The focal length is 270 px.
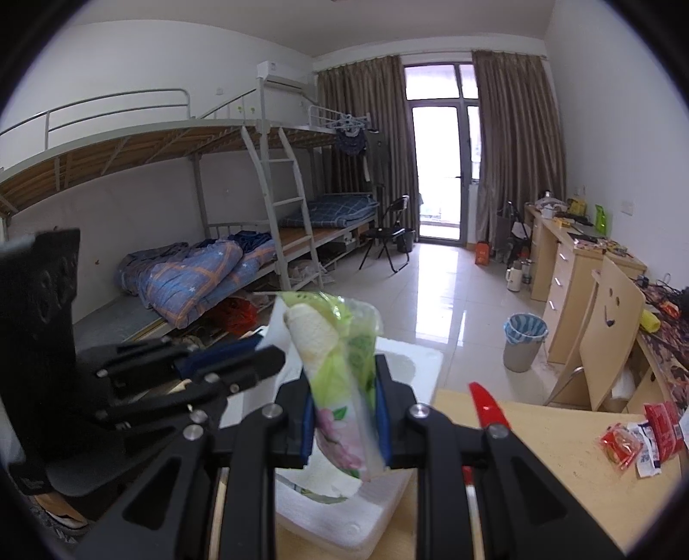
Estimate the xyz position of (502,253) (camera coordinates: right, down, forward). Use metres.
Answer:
(1.845, -0.460, 2.676)

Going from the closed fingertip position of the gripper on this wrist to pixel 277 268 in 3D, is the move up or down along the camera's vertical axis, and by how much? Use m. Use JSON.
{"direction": "up", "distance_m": 0.223}

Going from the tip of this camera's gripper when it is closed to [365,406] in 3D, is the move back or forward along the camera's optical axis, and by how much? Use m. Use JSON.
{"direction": "back", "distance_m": 0.040}

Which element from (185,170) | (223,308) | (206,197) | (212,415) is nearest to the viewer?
(212,415)

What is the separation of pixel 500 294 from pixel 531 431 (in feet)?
7.081

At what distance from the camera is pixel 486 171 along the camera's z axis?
2625 millimetres

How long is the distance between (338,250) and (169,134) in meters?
2.222

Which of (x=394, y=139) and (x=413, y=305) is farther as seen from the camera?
(x=394, y=139)

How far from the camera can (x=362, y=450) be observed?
0.085m

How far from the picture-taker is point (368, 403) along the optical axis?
91 mm

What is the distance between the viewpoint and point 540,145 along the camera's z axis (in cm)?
208.3

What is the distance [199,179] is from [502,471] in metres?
2.722

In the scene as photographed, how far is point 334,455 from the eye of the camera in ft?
0.291

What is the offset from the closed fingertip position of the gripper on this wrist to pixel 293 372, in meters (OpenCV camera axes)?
(-0.034, 0.015, 0.036)

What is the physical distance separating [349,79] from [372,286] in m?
2.990

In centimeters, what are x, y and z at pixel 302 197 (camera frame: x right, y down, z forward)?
(-31.2, -70.0, 184.0)

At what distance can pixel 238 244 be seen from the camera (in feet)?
5.373

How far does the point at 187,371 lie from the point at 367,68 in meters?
4.024

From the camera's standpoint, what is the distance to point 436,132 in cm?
285.6

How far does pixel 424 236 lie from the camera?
11.484ft

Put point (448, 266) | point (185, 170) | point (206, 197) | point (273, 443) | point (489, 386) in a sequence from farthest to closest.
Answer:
point (448, 266) → point (206, 197) → point (185, 170) → point (489, 386) → point (273, 443)

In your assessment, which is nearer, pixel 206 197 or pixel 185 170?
pixel 185 170

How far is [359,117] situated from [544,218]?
2.448 meters

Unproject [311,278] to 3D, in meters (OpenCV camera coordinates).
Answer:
(-0.254, -0.117, 2.026)

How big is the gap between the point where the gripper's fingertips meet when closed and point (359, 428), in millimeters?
45

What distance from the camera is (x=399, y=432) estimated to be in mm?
72

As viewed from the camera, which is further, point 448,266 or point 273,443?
point 448,266
